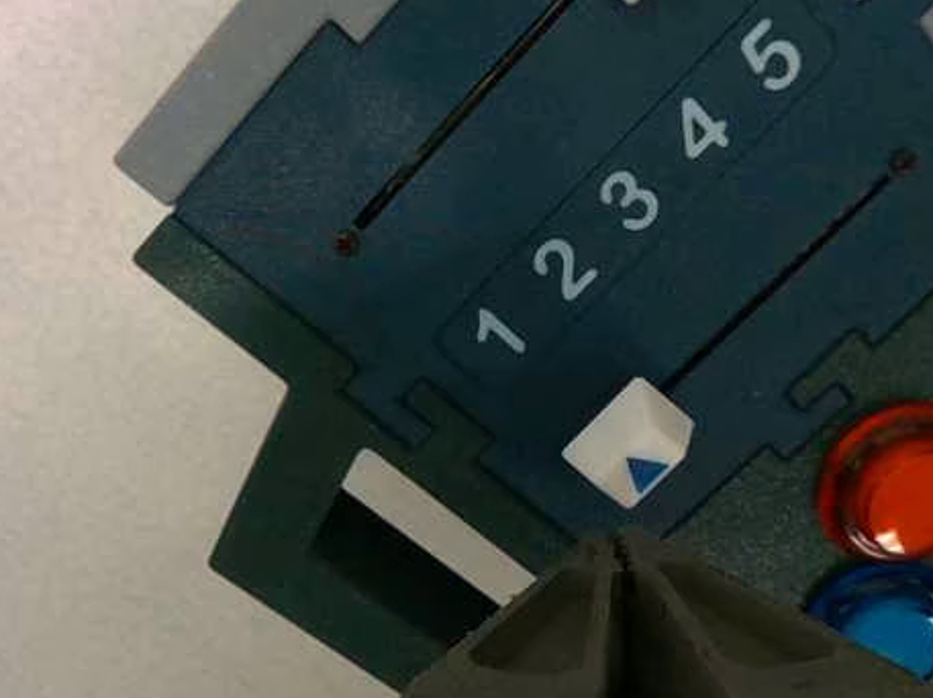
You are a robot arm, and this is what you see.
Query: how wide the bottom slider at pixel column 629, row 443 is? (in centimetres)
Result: about 2 cm
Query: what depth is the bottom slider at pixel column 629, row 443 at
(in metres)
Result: about 0.14 m
